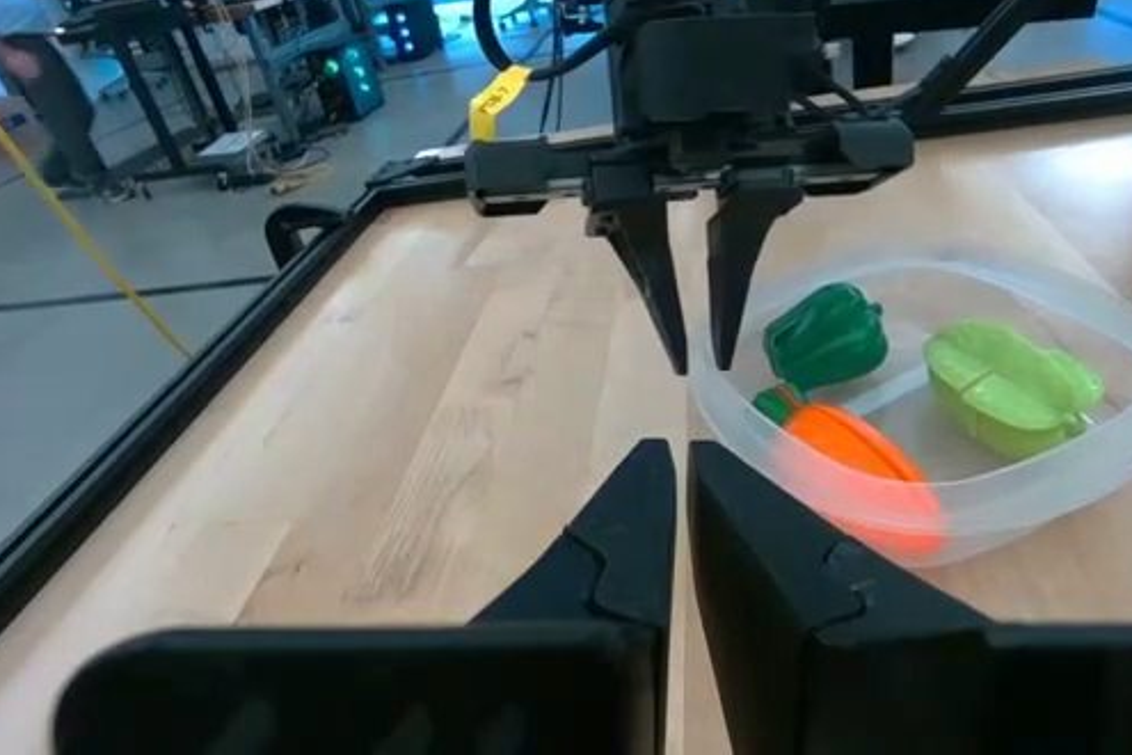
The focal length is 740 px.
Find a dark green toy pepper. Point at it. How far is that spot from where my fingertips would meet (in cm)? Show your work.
Where the fingertips would meet: at (685, 479), depth ≈ 11.0 cm
Dark green toy pepper: at (826, 346), depth ≈ 34.7 cm
Ahead = object depth - fingertip depth = 34.7 - 11.0 = 23.7 cm
Right of the fingertips ≈ 8.8 cm
Down from the fingertips ≈ -2.1 cm
Distance = √(ahead² + right² + down²) = √(23.7² + 8.8² + (-2.1)²) = 25.4 cm
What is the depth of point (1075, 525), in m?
0.279
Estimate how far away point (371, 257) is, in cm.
62.9
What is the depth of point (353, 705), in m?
0.037
